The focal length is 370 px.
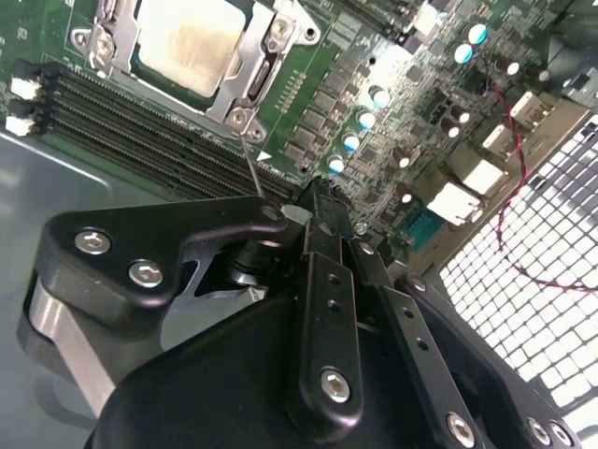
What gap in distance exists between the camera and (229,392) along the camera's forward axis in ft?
0.198

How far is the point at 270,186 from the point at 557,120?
0.144 metres

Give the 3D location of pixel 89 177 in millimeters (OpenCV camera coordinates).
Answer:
(-116, -25, 204)

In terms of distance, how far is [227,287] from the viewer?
0.106m

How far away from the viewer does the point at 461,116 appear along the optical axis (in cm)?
18.0

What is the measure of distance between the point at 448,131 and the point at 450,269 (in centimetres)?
7.1

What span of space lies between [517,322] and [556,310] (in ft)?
0.052

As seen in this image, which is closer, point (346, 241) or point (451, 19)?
point (346, 241)

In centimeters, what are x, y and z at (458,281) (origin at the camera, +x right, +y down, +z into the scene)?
(8.0, 2.9, 18.3)

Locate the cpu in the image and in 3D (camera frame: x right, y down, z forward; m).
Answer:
(192,41), at (-0.048, -0.083, 0.168)

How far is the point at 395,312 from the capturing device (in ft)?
0.291

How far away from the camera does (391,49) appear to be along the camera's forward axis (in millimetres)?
175

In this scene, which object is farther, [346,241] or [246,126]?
[246,126]

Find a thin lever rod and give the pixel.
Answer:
[250, 165]

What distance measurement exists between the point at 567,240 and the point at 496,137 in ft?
0.211

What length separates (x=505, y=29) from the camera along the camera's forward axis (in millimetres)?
170

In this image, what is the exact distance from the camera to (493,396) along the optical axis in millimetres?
85

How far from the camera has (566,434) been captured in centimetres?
8.0

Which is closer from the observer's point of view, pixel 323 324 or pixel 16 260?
pixel 323 324

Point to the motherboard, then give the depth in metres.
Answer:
(312, 70), 0.181 metres
